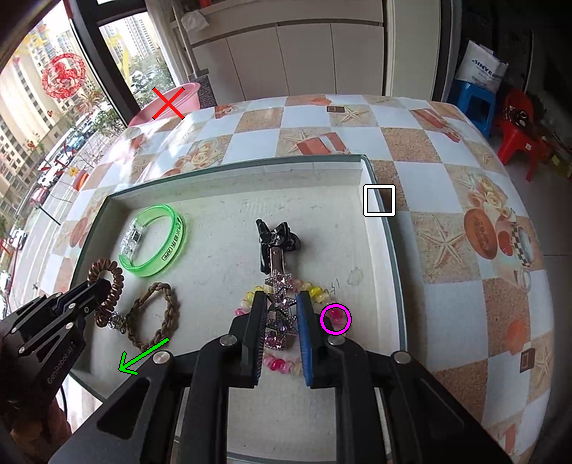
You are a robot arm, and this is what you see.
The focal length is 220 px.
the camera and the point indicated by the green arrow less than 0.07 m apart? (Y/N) N
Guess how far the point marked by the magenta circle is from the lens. about 0.127 m
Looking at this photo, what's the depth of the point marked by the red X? about 0.867 m
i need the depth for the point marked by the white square about 0.137 m
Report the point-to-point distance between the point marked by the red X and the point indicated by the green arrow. about 1.201 m
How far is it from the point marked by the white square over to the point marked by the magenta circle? about 0.085 m
